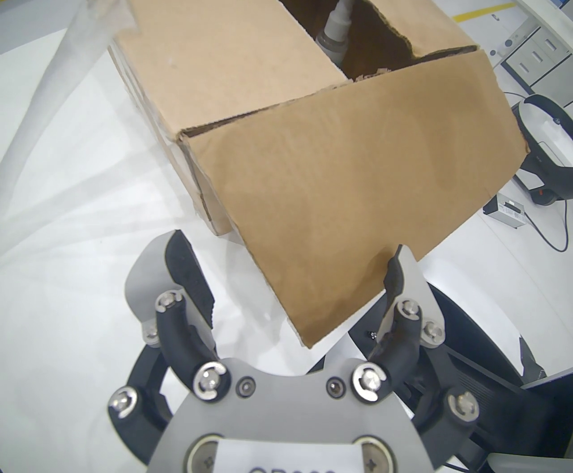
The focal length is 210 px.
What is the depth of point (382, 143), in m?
0.132
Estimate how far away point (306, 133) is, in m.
0.113
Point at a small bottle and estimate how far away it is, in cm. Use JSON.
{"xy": [333, 38], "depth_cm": 22.8}
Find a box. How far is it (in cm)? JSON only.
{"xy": [327, 171], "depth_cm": 11.7}
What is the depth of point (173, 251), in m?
0.098
